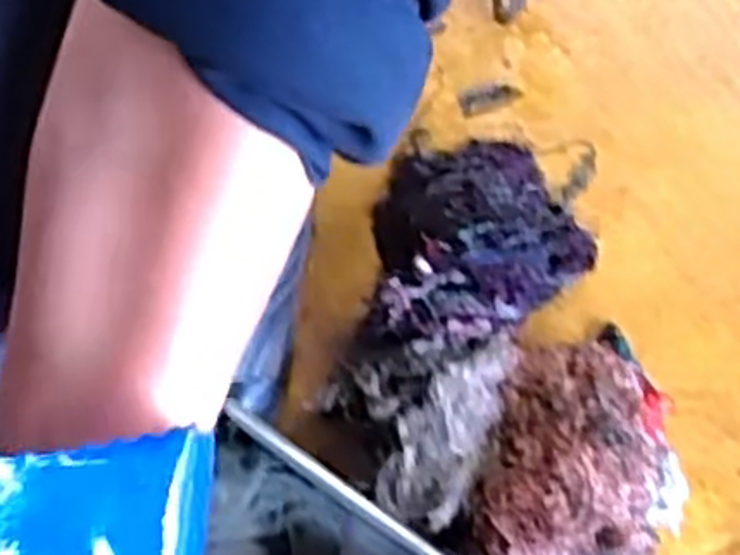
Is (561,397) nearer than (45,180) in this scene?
No

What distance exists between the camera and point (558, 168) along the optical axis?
2.768 ft

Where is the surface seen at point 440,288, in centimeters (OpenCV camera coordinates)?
(4.8, 0.8, 73.8)

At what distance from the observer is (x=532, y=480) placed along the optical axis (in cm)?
70.1

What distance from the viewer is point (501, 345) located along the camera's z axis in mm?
758

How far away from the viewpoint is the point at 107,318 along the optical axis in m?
0.305

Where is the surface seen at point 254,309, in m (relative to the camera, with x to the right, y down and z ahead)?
(-0.035, 0.010, 0.329)

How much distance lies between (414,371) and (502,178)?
0.586 ft

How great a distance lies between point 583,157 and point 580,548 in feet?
1.035

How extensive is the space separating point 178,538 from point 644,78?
0.678 meters

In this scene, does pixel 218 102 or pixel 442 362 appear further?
pixel 442 362

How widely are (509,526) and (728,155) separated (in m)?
0.351

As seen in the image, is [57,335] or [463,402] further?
[463,402]

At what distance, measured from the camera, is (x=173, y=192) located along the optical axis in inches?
12.02

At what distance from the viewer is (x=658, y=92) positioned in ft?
2.815

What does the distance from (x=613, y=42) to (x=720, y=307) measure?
23.0 cm

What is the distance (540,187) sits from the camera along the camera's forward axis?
82.5cm

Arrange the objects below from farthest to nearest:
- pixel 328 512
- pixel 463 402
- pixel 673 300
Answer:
pixel 673 300
pixel 463 402
pixel 328 512

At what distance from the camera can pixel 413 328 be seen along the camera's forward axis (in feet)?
2.451

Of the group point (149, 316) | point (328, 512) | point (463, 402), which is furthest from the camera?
point (463, 402)

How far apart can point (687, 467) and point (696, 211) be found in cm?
19.8

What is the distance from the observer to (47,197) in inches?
12.58

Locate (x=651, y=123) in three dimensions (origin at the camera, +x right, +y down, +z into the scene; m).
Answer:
(0.221, -0.121, 0.850)
